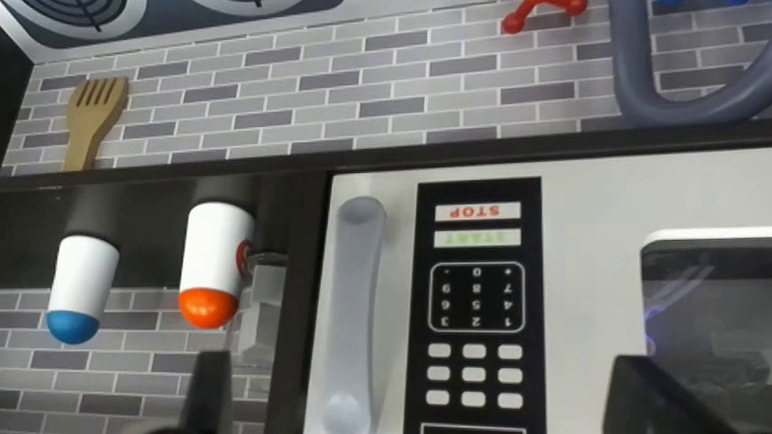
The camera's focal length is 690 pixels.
**Which of the orange-capped bottle @ (213, 249) or the blue-capped bottle @ (83, 277) would a right-to-left scan of the image pass over second?**
the blue-capped bottle

**As the camera sees it, on which side, right or left, is the orange-capped bottle @ (213, 249) free to be touched without a sideways swipe also catching the blue-capped bottle @ (83, 277)?**
right

